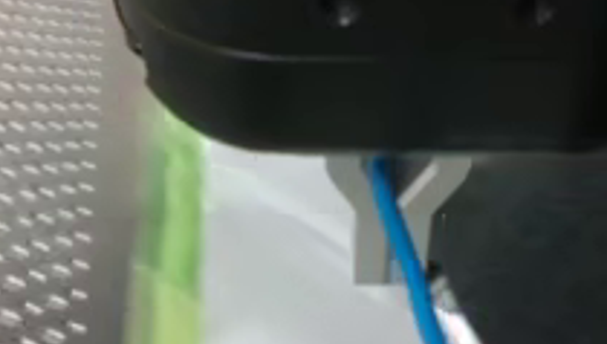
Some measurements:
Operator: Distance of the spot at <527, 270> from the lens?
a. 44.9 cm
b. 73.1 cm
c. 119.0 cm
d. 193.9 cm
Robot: b
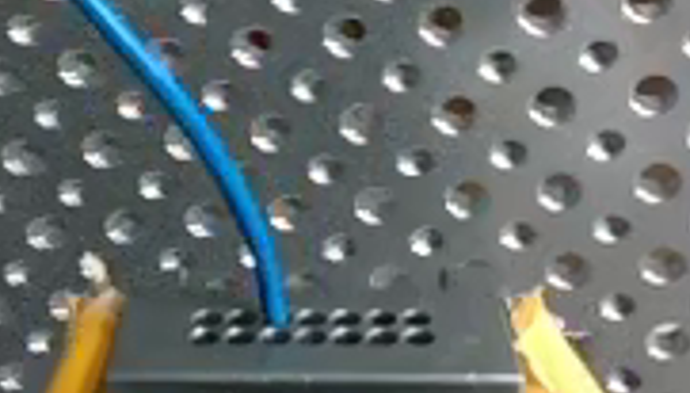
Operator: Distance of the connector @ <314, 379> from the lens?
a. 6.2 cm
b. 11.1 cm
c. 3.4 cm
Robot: b
